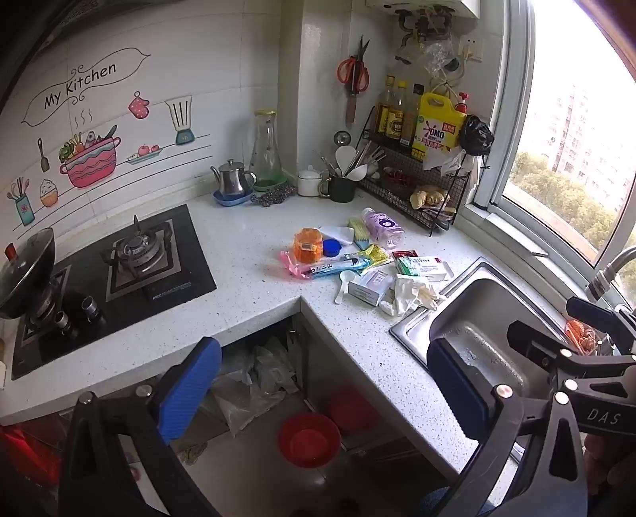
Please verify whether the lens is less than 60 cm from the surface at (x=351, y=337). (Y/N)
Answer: Y
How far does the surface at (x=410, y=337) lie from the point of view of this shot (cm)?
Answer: 37.6
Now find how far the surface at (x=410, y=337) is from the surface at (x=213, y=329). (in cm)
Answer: 32.9
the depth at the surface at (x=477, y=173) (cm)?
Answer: 47.6
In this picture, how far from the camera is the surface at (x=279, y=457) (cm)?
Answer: 75.8
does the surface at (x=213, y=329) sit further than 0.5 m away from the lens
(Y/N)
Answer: N
